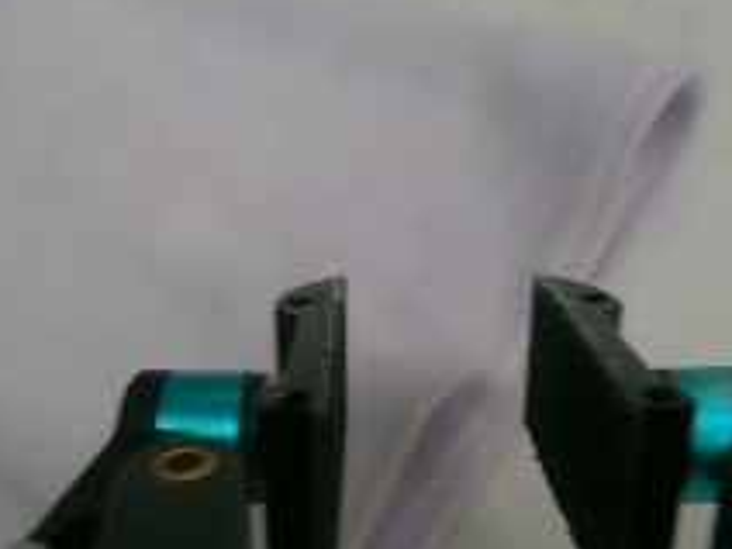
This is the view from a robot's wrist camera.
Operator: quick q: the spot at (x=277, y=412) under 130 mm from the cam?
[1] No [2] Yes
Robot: [2] Yes
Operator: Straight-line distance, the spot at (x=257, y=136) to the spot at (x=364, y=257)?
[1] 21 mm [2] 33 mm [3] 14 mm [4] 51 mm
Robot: [4] 51 mm
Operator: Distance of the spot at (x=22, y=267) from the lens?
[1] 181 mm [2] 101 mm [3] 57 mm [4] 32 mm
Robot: [1] 181 mm
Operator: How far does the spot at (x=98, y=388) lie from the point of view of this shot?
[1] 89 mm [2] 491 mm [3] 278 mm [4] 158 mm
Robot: [4] 158 mm
